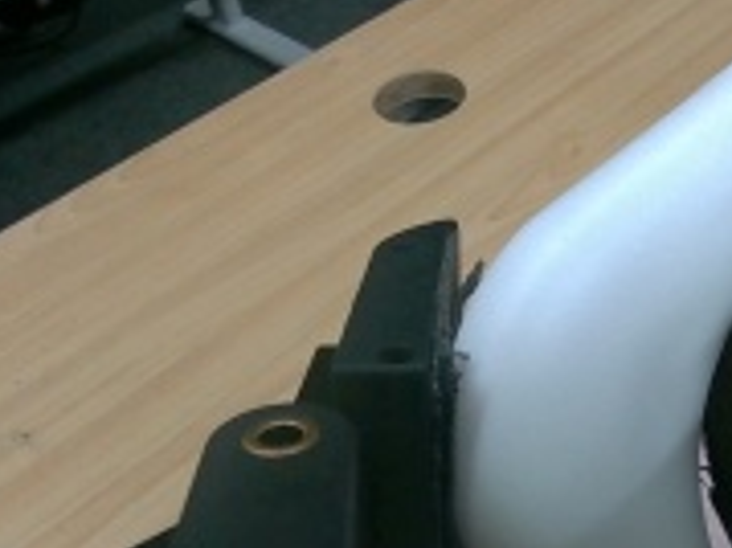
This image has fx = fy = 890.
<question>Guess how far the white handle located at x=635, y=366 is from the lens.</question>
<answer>3.3 in</answer>
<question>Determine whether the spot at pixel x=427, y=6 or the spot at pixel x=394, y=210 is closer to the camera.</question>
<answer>the spot at pixel x=394, y=210</answer>
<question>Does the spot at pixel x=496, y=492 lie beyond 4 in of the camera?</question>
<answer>no</answer>
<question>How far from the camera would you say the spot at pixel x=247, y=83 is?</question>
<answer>71.3 in</answer>
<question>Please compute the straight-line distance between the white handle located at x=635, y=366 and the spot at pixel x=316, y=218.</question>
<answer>13.8 in</answer>
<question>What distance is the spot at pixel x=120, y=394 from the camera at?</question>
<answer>14.8 in</answer>
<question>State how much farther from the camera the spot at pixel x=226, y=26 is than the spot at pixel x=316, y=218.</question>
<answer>57.6 in</answer>
